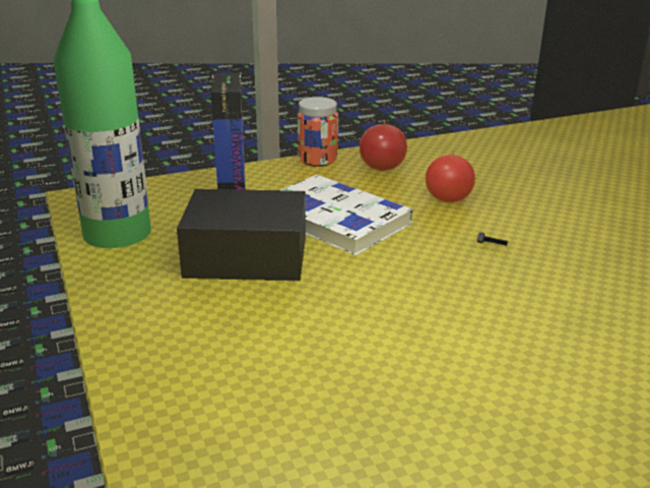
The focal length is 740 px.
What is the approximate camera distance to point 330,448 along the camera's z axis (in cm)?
62.9

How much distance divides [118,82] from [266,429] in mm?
446

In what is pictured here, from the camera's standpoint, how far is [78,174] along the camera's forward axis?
899mm

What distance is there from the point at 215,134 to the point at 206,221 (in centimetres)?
14.4

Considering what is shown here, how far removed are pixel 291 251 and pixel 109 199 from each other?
242mm

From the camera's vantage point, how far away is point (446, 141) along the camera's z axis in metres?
1.29

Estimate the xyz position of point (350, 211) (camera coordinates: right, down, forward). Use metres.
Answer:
(0.035, -0.043, 0.985)

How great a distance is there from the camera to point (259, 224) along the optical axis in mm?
852

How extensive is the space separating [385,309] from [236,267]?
0.599ft

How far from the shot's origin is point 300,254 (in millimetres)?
853

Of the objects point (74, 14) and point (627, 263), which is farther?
point (627, 263)

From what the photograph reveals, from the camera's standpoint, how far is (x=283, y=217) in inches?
34.19

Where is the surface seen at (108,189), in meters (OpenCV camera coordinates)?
(-0.264, -0.066, 0.901)

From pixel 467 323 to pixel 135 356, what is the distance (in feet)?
1.15

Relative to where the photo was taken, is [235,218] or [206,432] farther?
[235,218]

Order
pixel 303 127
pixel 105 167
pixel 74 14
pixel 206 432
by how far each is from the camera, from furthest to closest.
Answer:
pixel 303 127, pixel 105 167, pixel 74 14, pixel 206 432

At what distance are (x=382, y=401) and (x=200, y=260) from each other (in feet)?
0.97

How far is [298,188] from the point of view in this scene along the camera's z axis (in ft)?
3.45

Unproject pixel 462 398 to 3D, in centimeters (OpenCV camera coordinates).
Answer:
(12.8, 14.3, 68.8)

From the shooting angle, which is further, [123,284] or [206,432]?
[123,284]

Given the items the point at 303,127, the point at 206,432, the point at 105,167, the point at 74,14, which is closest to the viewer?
the point at 206,432

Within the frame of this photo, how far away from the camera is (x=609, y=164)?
1201mm

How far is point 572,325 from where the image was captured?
794mm
